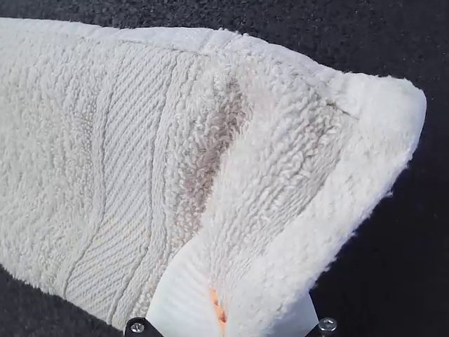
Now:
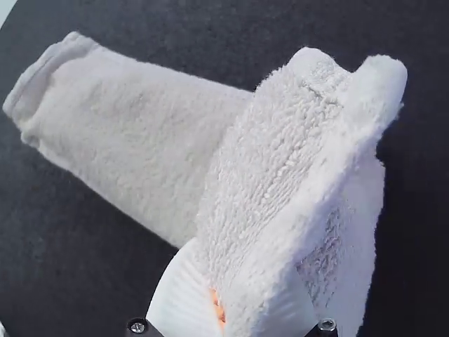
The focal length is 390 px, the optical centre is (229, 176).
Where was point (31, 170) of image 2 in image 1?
out of view
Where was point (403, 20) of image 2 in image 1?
out of view
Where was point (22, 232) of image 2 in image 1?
out of view
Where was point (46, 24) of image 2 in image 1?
out of view
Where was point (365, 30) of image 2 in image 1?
out of view
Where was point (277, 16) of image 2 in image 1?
out of view
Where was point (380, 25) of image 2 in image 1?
out of view
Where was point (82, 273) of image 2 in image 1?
out of view
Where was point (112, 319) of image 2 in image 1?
out of view
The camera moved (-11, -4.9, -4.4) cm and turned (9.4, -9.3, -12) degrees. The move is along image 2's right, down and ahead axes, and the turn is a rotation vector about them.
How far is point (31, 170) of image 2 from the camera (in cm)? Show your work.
Match in image 1: out of view, so can't triangulate
Depth ≈ 32.1 cm
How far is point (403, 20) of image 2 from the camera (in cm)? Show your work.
Match in image 1: out of view, so can't triangulate
Depth ≈ 20.9 cm
